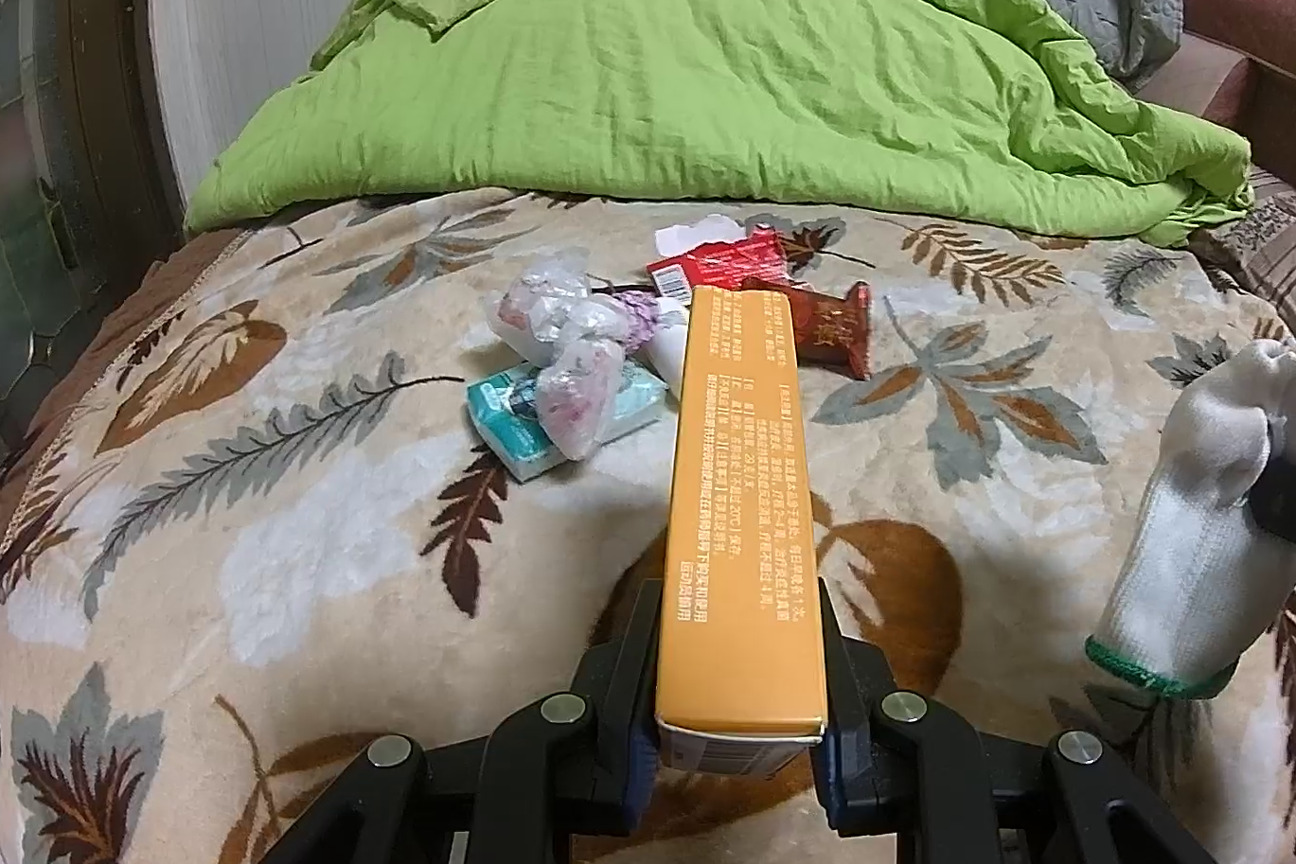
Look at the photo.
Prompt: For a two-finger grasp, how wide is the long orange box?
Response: roughly 2.4 centimetres

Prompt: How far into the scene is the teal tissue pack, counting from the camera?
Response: roughly 23.0 centimetres

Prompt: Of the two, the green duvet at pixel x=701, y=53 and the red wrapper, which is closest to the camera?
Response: the red wrapper

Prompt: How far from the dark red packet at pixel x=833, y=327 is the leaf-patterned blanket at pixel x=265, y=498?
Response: roughly 28.7 centimetres

